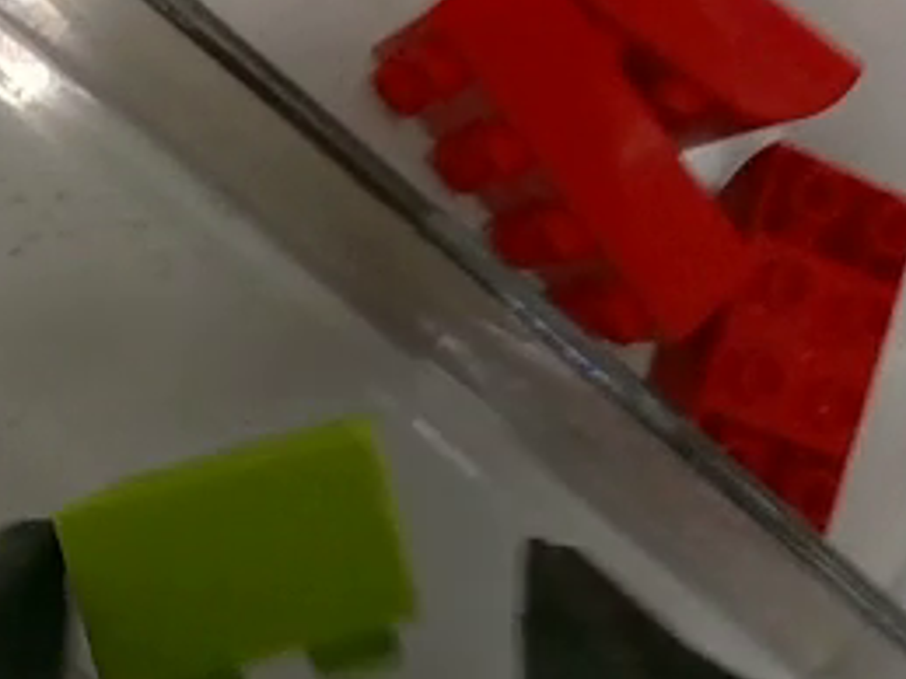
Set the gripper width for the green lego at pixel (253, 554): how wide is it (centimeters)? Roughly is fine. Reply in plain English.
To grasp the green lego at pixel (253, 554), the gripper must open about 2 cm.
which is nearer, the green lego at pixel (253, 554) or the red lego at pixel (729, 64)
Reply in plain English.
Of the green lego at pixel (253, 554) and the red lego at pixel (729, 64), the shallower in depth is the green lego.
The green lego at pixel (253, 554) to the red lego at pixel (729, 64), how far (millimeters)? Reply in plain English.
Measured point to point, the green lego at pixel (253, 554) and the red lego at pixel (729, 64) are 118 mm apart.
